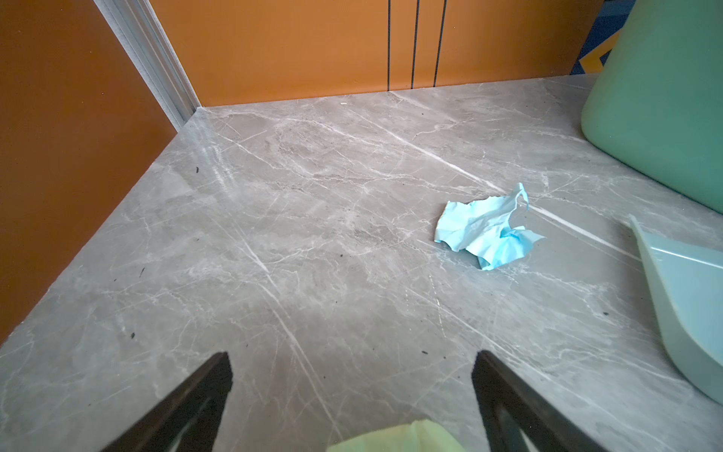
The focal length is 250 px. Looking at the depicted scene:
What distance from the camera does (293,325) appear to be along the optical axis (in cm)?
17.2

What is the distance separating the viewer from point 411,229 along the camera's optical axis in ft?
0.70

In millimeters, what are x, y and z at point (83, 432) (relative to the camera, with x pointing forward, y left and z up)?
(146, 154, -114)

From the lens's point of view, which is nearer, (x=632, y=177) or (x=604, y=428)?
(x=604, y=428)

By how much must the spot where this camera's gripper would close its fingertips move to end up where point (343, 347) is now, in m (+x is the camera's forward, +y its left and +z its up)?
(0.066, 0.005, -0.024)

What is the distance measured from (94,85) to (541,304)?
491 mm

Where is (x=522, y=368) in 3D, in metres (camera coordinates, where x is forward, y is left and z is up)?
(0.144, -0.097, -0.078)

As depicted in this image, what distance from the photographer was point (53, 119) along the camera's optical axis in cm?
26.0

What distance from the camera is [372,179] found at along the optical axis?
258mm

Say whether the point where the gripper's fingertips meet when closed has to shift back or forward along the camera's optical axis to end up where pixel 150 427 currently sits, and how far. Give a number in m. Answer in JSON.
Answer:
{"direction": "back", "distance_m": 0.038}

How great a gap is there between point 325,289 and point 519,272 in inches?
5.49

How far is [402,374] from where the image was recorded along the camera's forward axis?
0.15m

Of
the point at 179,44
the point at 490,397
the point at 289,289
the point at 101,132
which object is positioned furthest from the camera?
the point at 179,44

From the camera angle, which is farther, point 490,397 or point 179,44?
point 179,44

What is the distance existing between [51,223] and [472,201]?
40.5cm

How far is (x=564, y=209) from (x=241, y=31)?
1.444ft

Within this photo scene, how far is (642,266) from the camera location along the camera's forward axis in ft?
0.57

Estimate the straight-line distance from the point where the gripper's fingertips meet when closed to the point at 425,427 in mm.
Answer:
73

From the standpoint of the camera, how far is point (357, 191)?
248mm

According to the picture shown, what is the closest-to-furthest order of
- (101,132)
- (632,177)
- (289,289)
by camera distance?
(289,289) → (632,177) → (101,132)

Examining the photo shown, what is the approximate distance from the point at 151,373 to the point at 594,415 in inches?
9.94

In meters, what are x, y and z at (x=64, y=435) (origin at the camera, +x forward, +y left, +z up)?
(0.145, 0.166, -0.116)

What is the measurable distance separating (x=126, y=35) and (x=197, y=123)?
124 millimetres

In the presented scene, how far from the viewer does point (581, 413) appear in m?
0.13

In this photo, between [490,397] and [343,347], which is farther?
[343,347]

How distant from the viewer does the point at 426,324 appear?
16.4 cm

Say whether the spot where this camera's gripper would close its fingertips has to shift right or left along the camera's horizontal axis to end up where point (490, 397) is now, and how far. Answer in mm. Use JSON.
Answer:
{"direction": "right", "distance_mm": 47}
